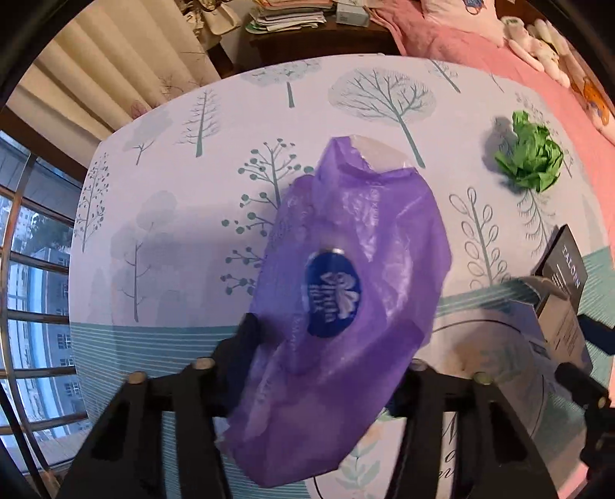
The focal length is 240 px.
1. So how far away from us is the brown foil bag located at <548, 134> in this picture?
Not in the image
